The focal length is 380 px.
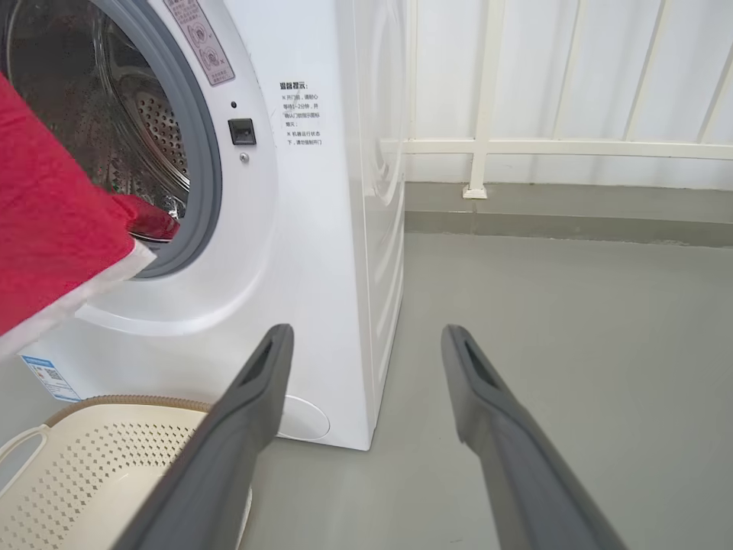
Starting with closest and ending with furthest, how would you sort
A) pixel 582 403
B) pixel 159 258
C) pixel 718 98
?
1. pixel 159 258
2. pixel 582 403
3. pixel 718 98

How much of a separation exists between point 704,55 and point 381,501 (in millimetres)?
1324

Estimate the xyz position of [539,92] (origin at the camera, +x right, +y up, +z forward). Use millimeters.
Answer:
(500, 527, 1137)

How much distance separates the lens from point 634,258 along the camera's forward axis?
1020 mm

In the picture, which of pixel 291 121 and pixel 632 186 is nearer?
pixel 291 121

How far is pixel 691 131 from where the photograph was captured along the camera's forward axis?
1.08 m

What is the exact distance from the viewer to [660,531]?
454 millimetres

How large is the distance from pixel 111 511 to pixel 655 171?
65.02 inches

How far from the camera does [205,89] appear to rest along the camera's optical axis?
1.084 ft

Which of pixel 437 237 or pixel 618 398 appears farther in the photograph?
pixel 437 237

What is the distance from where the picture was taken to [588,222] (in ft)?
3.59

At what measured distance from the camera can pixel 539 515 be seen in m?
0.06

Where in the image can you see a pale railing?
(631, 150)

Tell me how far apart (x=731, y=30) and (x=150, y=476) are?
161.3 centimetres

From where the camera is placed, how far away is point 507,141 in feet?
3.87

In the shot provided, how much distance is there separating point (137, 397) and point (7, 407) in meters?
0.44

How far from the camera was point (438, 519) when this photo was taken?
1.585 ft

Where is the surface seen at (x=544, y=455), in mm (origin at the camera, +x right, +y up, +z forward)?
(33, -34, 68)
